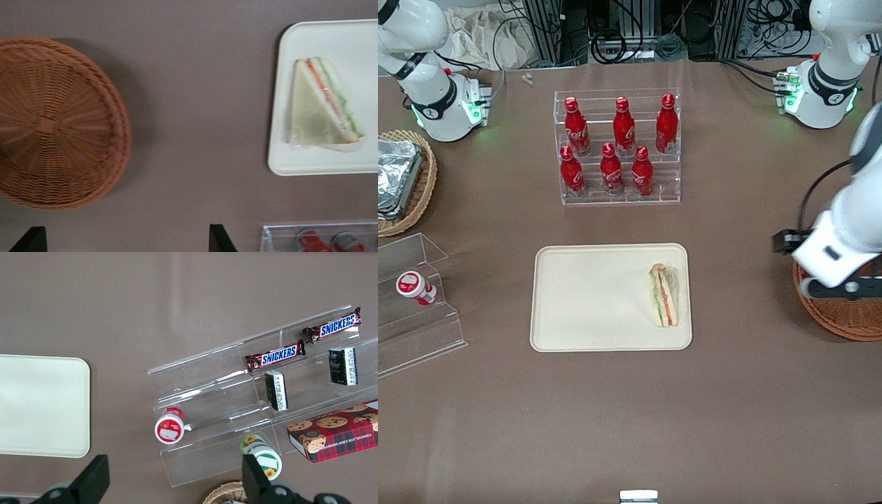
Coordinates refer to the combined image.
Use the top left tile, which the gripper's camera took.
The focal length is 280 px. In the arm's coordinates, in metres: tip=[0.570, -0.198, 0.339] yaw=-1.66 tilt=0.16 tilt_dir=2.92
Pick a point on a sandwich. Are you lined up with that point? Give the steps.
Sandwich: pixel (322, 107)
Where the gripper would land: (160, 104)
Offset right in the image ≈ 0.239 m
Offset up in the image ≈ 0.009 m
Image right, in the arm's axes = (cos(yaw), sin(yaw)) = (cos(-1.66), sin(-1.66)) = (-0.089, -0.996)
Image up, in the arm's axes = (-sin(yaw), cos(yaw)) = (0.996, -0.089)
Move = offset right × image right + offset up × image up = 0.239 × (-0.089, -0.996) + 0.009 × (0.996, -0.089) = (-0.012, -0.239) m
Target = tip + move = (0.570, -0.198) + (-0.012, -0.239) = (0.558, -0.437) m
Distance to move = √((-0.012)² + (-0.239)²) = 0.239 m
Lined up (within 0.02 m)? 0.239 ≥ 0.02, so no
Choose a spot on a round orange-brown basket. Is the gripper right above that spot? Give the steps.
Round orange-brown basket: pixel (41, 120)
Where the gripper would land: (160, 104)
Offset right in the image ≈ -0.203 m
Offset up in the image ≈ -0.024 m
Image right, in the arm's axes = (cos(yaw), sin(yaw)) = (cos(-1.66), sin(-1.66)) = (-0.089, -0.996)
Image up, in the arm's axes = (-sin(yaw), cos(yaw)) = (0.996, -0.089)
Move = offset right × image right + offset up × image up = -0.203 × (-0.089, -0.996) + (-0.024) × (0.996, -0.089) = (-0.006, 0.204) m
Target = tip + move = (0.570, -0.198) + (-0.006, 0.204) = (0.564, 0.006) m
Distance to move = √((-0.006)² + 0.204²) = 0.204 m
Lined up (within 0.02 m)? 0.204 ≥ 0.02, so no
